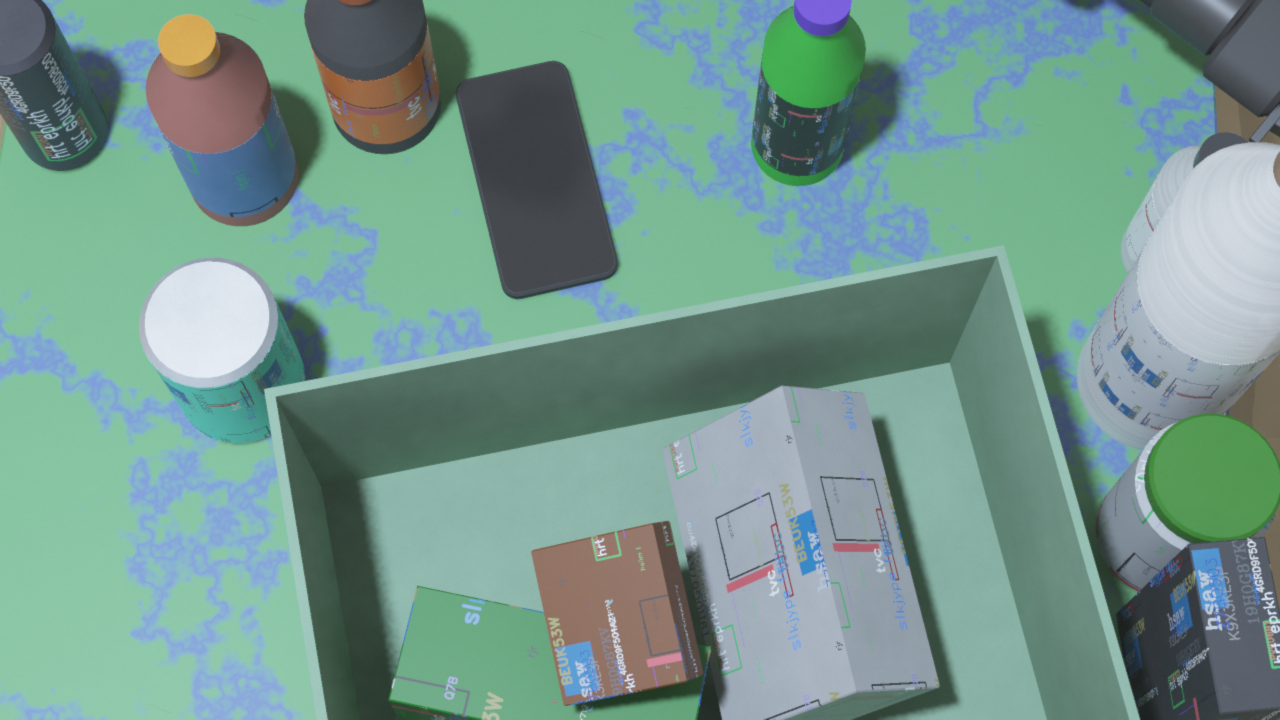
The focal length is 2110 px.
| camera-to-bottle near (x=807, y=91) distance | 115.1 centimeters |
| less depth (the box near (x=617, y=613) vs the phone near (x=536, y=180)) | The box |
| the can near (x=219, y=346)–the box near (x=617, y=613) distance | 26.1 centimeters |
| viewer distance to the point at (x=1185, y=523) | 107.5 centimeters |
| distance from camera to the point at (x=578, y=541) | 104.8 centimeters |
